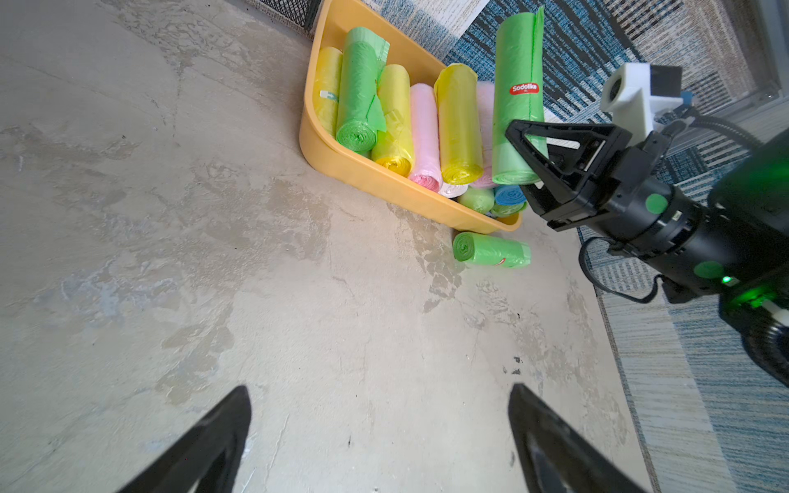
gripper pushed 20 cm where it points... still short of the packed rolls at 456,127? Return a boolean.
True

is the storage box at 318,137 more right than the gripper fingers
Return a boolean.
False

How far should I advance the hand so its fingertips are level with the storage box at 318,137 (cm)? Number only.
22.0

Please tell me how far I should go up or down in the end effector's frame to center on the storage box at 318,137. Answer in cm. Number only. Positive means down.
-5.0

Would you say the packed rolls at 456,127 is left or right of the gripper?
right

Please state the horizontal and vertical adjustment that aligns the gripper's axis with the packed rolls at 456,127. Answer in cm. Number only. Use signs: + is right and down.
8.8, -5.2

